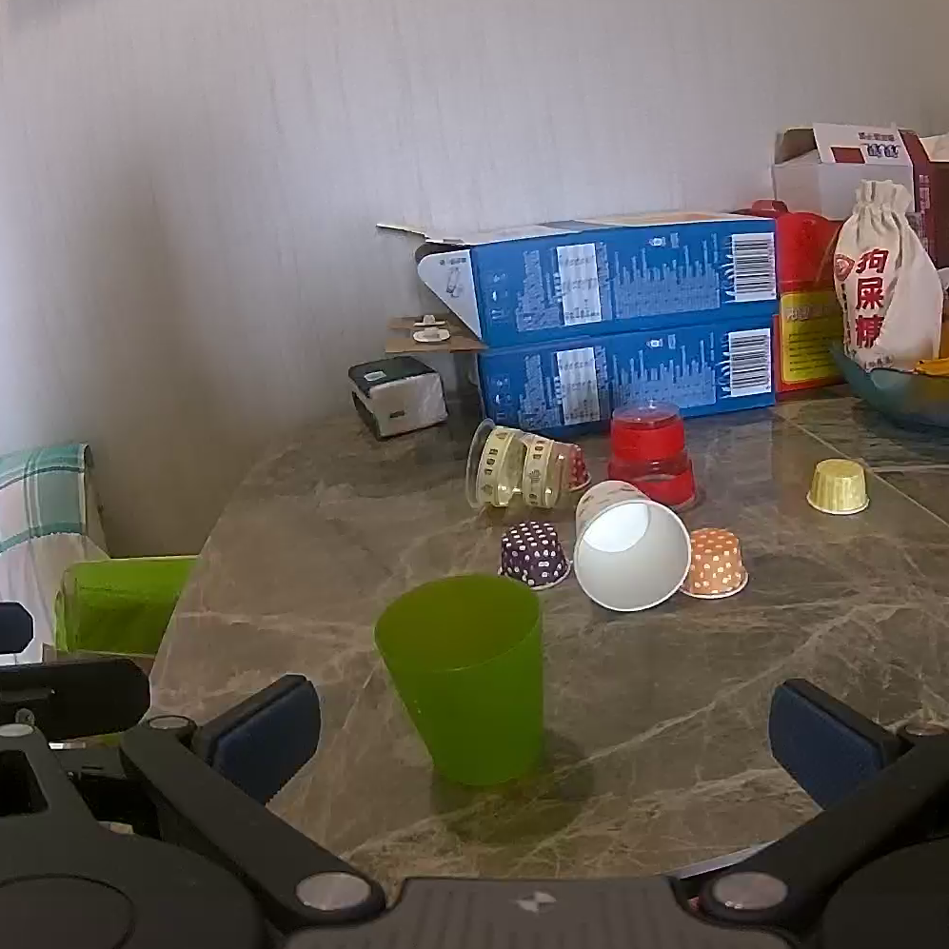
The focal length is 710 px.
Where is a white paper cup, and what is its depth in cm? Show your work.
Position in the image: (630, 540)
Endpoints: (628, 611), (636, 488)
Span in the image = sqrt((636 - 628)^2 + (611 - 488)^2) = 123 px
True span: about 7.5 cm
Distance from the camera = focal length * true span / span in the image = 710 * 7.5 / 123 = 43.3 cm
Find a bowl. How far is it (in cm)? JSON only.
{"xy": [921, 403], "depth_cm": 57.3}
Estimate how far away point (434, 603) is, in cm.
33.0
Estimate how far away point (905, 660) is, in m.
0.352
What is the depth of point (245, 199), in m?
0.779
